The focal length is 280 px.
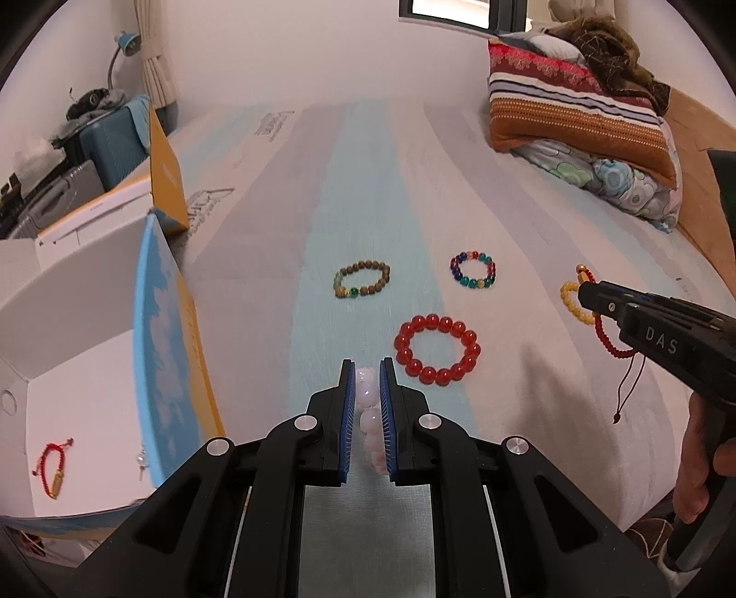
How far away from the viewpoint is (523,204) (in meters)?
0.48

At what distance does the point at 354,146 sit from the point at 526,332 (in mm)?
600

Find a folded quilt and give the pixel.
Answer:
[579,123]

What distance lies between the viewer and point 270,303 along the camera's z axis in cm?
27.5

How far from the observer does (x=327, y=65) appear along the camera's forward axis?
0.80 meters

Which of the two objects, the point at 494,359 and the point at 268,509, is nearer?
the point at 268,509

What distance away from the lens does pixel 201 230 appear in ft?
1.23

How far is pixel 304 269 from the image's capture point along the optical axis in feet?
1.02

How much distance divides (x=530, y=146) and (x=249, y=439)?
96.2cm

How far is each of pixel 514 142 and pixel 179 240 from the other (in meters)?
0.90

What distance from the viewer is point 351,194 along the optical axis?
17.74 inches

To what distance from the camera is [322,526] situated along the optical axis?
0.486 feet

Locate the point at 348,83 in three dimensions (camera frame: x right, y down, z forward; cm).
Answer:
(-6.4, -86.1, 86.9)

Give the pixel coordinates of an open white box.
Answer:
(69, 349)

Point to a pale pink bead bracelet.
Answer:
[370,419]

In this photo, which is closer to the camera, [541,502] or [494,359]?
[541,502]

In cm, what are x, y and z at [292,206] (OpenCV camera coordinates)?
(-11.4, -15.0, 41.7)

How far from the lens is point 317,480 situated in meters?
0.06

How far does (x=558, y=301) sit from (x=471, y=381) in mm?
176
